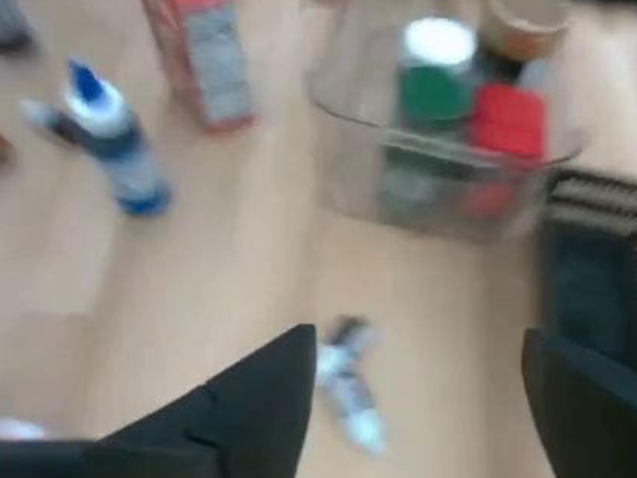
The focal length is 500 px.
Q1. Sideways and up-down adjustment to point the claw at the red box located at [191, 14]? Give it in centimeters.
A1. Left: 13.0cm / up: 9.1cm

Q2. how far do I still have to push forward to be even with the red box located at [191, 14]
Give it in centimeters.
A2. 24.3cm

